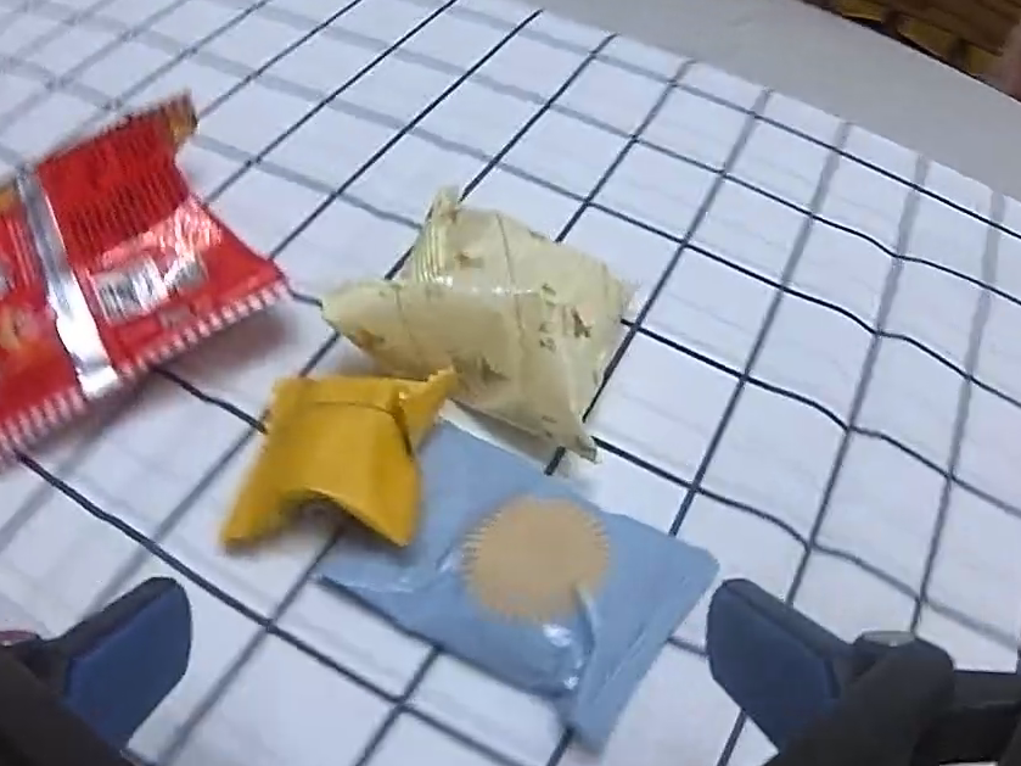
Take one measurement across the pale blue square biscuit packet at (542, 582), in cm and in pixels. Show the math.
Actual size ≈ 6.9 cm
Opposite edges: (421, 506), (657, 655)
Apparent size = √((657 - 421)² + (655 - 506)²) = 279 px
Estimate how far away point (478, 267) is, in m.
0.236
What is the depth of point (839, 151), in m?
0.354
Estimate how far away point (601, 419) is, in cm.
26.1
